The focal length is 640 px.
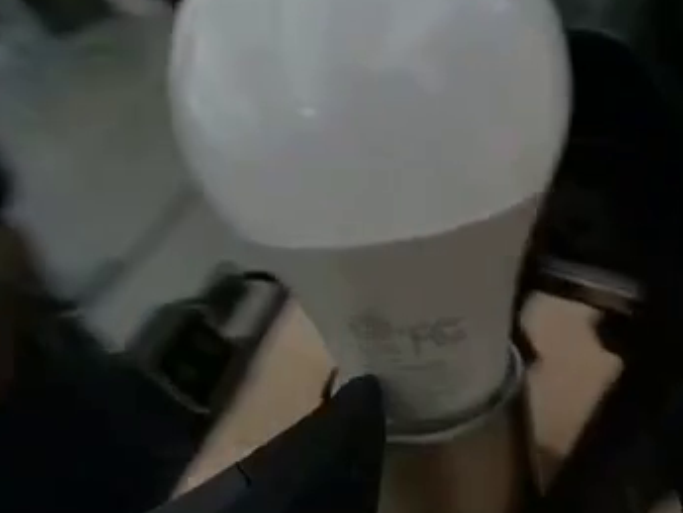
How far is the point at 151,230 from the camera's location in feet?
8.576

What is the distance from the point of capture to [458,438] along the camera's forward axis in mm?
113

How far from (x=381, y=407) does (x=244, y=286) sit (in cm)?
29.3

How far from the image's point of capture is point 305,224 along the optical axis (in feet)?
0.287

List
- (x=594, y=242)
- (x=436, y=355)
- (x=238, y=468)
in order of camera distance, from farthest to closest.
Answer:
1. (x=594, y=242)
2. (x=436, y=355)
3. (x=238, y=468)

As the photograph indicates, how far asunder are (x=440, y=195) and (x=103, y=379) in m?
0.287

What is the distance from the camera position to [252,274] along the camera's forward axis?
1.304 ft

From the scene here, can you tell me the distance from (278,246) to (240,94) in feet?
0.065

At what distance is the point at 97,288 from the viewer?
2454 mm

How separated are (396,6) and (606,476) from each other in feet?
0.342

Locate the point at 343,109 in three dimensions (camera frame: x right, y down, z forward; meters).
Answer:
(0.001, -0.018, 0.083)

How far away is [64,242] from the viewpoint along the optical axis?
9.603 ft

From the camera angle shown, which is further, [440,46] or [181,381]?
[181,381]

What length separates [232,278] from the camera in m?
0.380

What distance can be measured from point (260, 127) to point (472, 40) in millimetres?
29

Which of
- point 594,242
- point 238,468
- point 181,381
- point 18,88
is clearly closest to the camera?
point 238,468

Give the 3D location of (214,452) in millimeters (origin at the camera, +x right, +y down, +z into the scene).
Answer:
(-61, 97, 330)

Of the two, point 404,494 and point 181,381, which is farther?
point 181,381

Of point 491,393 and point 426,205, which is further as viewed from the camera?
point 491,393

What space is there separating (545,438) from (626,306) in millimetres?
113

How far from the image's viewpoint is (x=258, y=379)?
355 millimetres

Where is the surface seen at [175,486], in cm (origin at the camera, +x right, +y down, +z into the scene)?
(-7.9, 11.2, 32.6)

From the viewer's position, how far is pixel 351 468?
0.084m
